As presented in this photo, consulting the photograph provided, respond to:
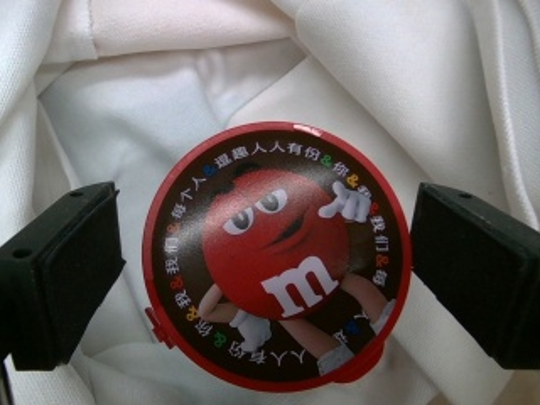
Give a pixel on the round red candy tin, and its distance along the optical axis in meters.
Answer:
(275, 257), 0.085 meters

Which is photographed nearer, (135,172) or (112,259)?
(112,259)

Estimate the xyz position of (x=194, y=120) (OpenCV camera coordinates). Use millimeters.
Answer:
(-35, -38, 169)

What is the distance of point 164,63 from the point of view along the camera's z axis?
17.0cm

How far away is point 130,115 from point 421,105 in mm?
124

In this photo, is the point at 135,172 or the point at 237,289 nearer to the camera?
the point at 237,289

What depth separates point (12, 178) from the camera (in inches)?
4.91

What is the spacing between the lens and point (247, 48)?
6.93 inches

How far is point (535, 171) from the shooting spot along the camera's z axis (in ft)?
0.367

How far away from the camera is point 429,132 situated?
143mm

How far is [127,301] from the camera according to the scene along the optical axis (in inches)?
6.25

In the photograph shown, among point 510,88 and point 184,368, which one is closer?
point 510,88

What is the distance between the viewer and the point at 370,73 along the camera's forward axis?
0.142m

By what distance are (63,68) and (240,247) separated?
0.142 meters

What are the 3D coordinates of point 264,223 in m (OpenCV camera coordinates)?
(-0.002, 0.005, 0.087)

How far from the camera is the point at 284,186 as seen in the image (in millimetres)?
89

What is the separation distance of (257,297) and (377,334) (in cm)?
2.8

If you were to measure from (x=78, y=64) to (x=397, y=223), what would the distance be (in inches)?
6.37
